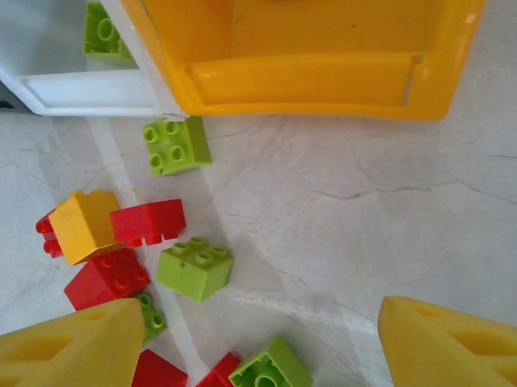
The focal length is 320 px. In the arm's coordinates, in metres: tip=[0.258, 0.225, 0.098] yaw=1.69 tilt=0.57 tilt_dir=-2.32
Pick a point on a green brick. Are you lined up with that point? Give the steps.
Green brick: pixel (275, 367)
Going straight down, the gripper lands at: (320, 253)
Offset right in the picture: about -0.021 m
Offset up in the picture: about -0.061 m
Picture right, in the arm's axes = (cos(yaw), sin(yaw)) = (cos(1.69), sin(1.69)) = (-0.119, 0.993)
Picture up, in the arm's axes = (-sin(yaw), cos(yaw)) = (-0.993, -0.119)
Move = offset right * picture right + offset up * picture up = -0.021 * (-0.119, 0.993) + (-0.061) * (-0.993, -0.119) = (0.063, -0.014) m
Target = tip + move = (0.258, 0.225) + (0.063, -0.014) = (0.321, 0.211) m
Distance to move = sqrt(0.063^2 + (-0.014)^2) = 0.065 m
Lined up (within 0.02 m)? 0.065 >= 0.02, so no
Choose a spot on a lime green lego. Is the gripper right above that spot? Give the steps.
Lime green lego: pixel (195, 269)
Going straight down, the gripper lands at: (320, 253)
Offset right in the picture: about -0.061 m
Offset up in the picture: about -0.008 m
Picture right, in the arm's axes = (cos(yaw), sin(yaw)) = (cos(1.69), sin(1.69)) = (-0.119, 0.993)
Picture up, in the arm's axes = (-sin(yaw), cos(yaw)) = (-0.993, -0.119)
Move = offset right * picture right + offset up * picture up = -0.061 * (-0.119, 0.993) + (-0.008) * (-0.993, -0.119) = (0.015, -0.060) m
Target = tip + move = (0.258, 0.225) + (0.015, -0.060) = (0.273, 0.165) m
Distance to move = sqrt(0.015^2 + (-0.060)^2) = 0.062 m
Lined up (within 0.02 m)? 0.062 >= 0.02, so no
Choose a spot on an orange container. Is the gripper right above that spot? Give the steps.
Orange container: pixel (377, 58)
Going straight down, the gripper lands at: (320, 253)
Offset right in the picture: about 0.030 m
Offset up in the picture: about 0.083 m
Picture right, in the arm's axes = (cos(yaw), sin(yaw)) = (cos(1.69), sin(1.69)) = (-0.119, 0.993)
Picture up, in the arm's axes = (-sin(yaw), cos(yaw)) = (-0.993, -0.119)
Move = offset right * picture right + offset up * picture up = 0.030 * (-0.119, 0.993) + 0.083 * (-0.993, -0.119) = (-0.086, 0.020) m
Target = tip + move = (0.258, 0.225) + (-0.086, 0.020) = (0.172, 0.245) m
Distance to move = sqrt((-0.086)^2 + 0.020^2) = 0.088 m
Lined up (within 0.02 m)? 0.088 >= 0.02, so no
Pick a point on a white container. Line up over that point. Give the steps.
White container: pixel (42, 80)
Going straight down, the gripper lands at: (320, 253)
Offset right in the picture: about -0.154 m
Offset up in the picture: about 0.101 m
Picture right, in the arm's axes = (cos(yaw), sin(yaw)) = (cos(1.69), sin(1.69)) = (-0.119, 0.993)
Picture up, in the arm's axes = (-sin(yaw), cos(yaw)) = (-0.993, -0.119)
Move = offset right * picture right + offset up * picture up = -0.154 * (-0.119, 0.993) + 0.101 * (-0.993, -0.119) = (-0.082, -0.165) m
Target = tip + move = (0.258, 0.225) + (-0.082, -0.165) = (0.176, 0.060) m
Distance to move = sqrt((-0.082)^2 + (-0.165)^2) = 0.184 m
Lined up before moving (within 0.02 m)? 0.184 >= 0.02, so no
